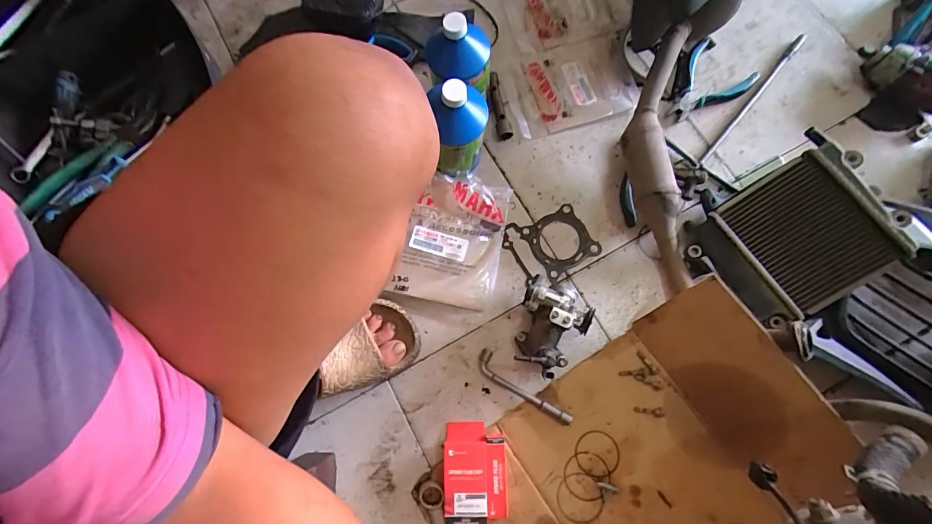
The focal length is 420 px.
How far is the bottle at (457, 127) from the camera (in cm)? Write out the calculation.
Edges: (453, 78), (467, 174)
Real size parallel to the image plane ≈ 13.2 cm
Size in the image = √((467 - 453)² + (174 - 78)²) = 97 px
Depth = focal length × real size / size in the image = 420 × 13.2 / 97 = 57.2 cm
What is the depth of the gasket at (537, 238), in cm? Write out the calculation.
Edges: (518, 265), (580, 219)
Real size parallel to the image plane ≈ 11.3 cm
Size in the image = √((580 - 518)² + (265 - 219)²) = 77 px
Depth = focal length × real size / size in the image = 420 × 11.3 / 77 = 61.6 cm
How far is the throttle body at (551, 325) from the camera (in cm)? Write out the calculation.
Edges: (568, 288), (522, 361)
Real size parallel to the image plane ≈ 11.3 cm
Size in the image = √((568 - 522)² + (361 - 288)²) = 86 px
Depth = focal length × real size / size in the image = 420 × 11.3 / 86 = 55.2 cm
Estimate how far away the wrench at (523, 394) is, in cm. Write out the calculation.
Edges: (479, 353), (568, 424)
Real size parallel to the image plane ≈ 15.2 cm
Size in the image = √((568 - 479)² + (424 - 353)²) = 114 px
Depth = focal length × real size / size in the image = 420 × 15.2 / 114 = 56.0 cm
